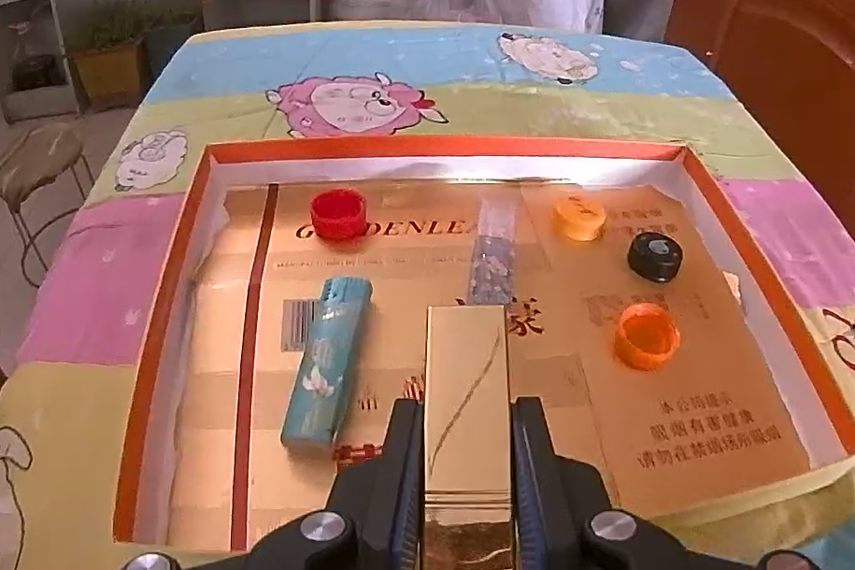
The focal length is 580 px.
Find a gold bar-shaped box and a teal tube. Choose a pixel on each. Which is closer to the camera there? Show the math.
Gold bar-shaped box: at (467, 408), depth ≈ 11.4 cm
Teal tube: at (327, 366), depth ≈ 22.6 cm
Compare the depths: 11.4 < 22.6
Closer to the camera: gold bar-shaped box
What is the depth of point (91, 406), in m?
0.208
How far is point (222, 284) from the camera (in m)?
0.263
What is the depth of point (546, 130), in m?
0.406
